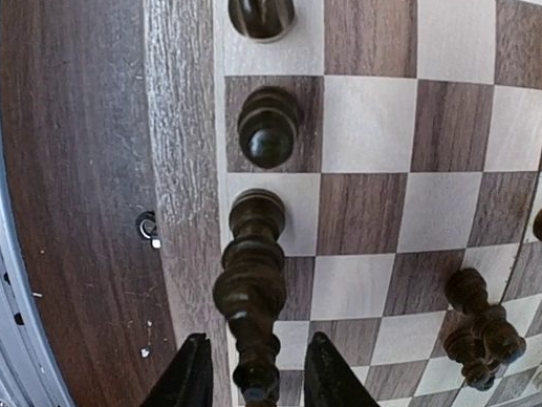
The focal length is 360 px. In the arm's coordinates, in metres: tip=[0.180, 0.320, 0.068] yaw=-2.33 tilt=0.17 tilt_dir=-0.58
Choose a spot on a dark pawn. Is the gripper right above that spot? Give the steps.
Dark pawn: at (268, 123)
Spot straight below the gripper: (259, 285)
Offset right in the picture ≈ 0.005 m
Offset up in the picture ≈ 0.065 m
Picture right, in the arm's axes = (cos(yaw), sin(yaw)) = (cos(-2.33), sin(-2.33)) = (-0.688, -0.725)
Picture up, in the arm's axes = (-sin(yaw), cos(yaw)) = (0.725, -0.688)
Move = offset right × picture right + offset up × picture up = 0.005 × (-0.688, -0.725) + 0.065 × (0.725, -0.688) = (0.044, -0.048) m
New position = tip + move = (0.180, 0.320) + (0.044, -0.048) = (0.224, 0.272) m
Length of the move = √(0.044² + (-0.048)²) = 0.065 m
Lined up (within 0.02 m)? 0.065 ≥ 0.02, so no
